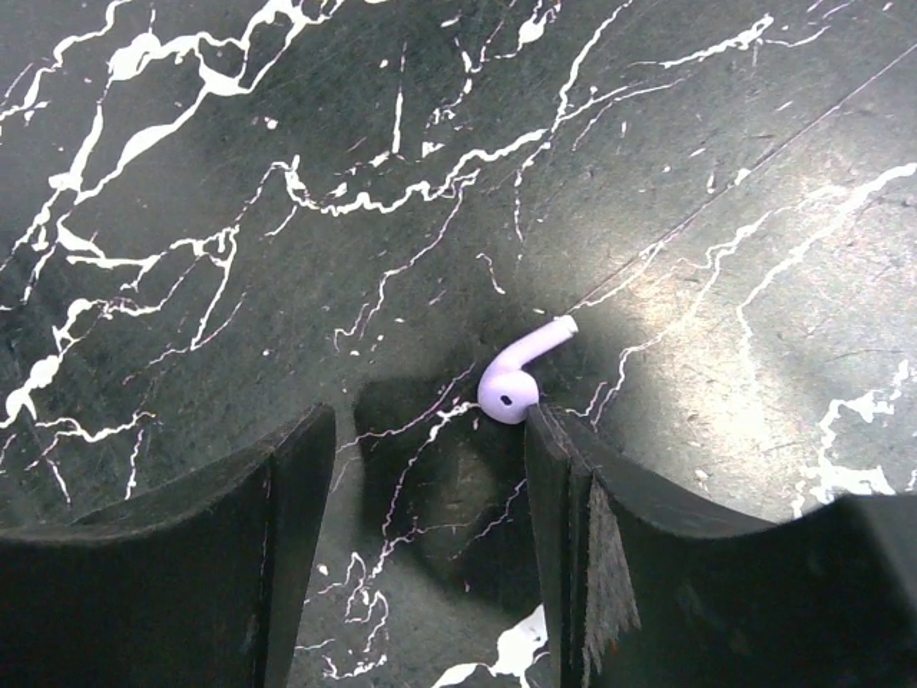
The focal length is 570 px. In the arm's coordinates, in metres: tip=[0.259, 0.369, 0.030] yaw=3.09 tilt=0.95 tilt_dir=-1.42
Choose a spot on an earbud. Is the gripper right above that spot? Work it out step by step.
Earbud: at (507, 390)
Where the gripper would land: (440, 410)
Gap right in the image ~ 0.021 m
Gap up in the image ~ 0.005 m
Image right, in the arm's axes = (cos(yaw), sin(yaw)) = (cos(3.09), sin(3.09)) = (-0.999, 0.052)
Image up, in the arm's axes = (-sin(yaw), cos(yaw)) = (-0.052, -0.999)
Move = gap right * image right + gap up * image up = 0.021 * (-0.999, 0.052) + 0.005 * (-0.052, -0.999) = (-0.021, -0.004) m
Goal = tip + move = (0.259, 0.369) + (-0.021, -0.004) = (0.238, 0.365) m
Length of the move = sqrt((-0.021)**2 + (-0.004)**2) = 0.021 m
Lined up (within 0.02 m)? 0.021 >= 0.02, so no
